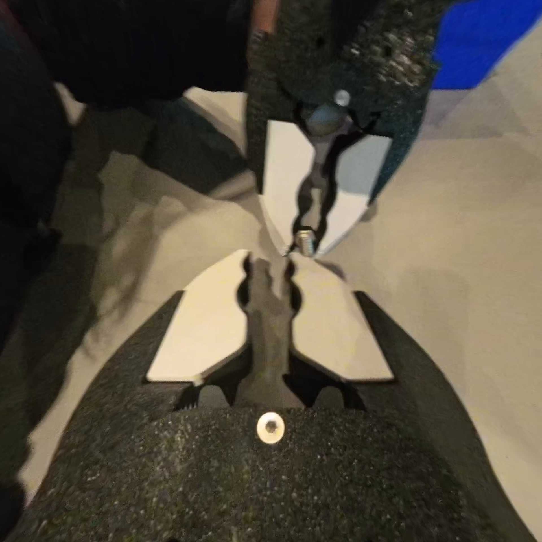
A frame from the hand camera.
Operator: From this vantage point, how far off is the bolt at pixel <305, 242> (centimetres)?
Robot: 16.2 centimetres
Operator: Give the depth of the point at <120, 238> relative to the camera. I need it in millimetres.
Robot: 186 millimetres
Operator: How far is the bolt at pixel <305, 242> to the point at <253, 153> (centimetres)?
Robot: 6.6 centimetres
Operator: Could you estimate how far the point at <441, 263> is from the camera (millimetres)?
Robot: 195 millimetres
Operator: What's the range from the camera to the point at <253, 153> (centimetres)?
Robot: 12.8 centimetres
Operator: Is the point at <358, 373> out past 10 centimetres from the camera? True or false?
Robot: false
